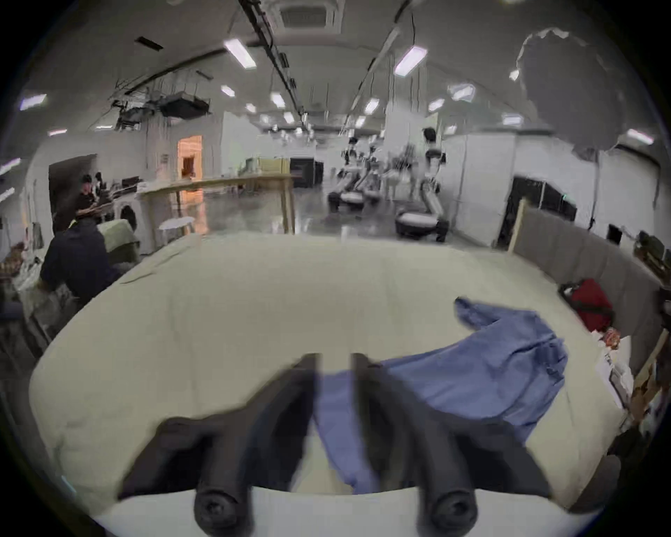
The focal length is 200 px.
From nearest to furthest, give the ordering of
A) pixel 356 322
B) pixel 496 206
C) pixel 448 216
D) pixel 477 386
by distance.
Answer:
pixel 477 386 < pixel 356 322 < pixel 496 206 < pixel 448 216

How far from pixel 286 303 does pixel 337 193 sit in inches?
135.13

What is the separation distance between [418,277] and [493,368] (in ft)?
1.247

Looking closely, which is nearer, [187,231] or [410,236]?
[187,231]

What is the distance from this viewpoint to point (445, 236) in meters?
2.318

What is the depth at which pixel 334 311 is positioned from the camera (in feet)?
1.454

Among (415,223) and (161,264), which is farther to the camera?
(415,223)

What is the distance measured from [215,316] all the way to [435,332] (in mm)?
490

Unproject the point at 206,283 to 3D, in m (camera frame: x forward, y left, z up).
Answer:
(0.500, 0.379, -0.043)

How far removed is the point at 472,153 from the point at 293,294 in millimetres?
3481

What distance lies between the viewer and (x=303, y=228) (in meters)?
2.794

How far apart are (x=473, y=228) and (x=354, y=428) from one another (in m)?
3.297

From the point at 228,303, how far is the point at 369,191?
15.644 feet

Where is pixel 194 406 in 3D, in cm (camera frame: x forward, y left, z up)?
(19.9, 21.2, -20.6)

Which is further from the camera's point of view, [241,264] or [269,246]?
[269,246]

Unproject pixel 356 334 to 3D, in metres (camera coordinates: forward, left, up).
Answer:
(0.379, -0.040, -0.130)

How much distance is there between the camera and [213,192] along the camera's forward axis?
572.8 cm

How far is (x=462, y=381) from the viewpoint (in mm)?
265

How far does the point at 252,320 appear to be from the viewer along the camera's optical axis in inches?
15.48

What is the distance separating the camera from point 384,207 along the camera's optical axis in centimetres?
467.5

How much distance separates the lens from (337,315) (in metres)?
0.431

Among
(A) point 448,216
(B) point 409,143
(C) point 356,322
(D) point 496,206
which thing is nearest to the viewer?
(C) point 356,322

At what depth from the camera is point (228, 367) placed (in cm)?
27.8
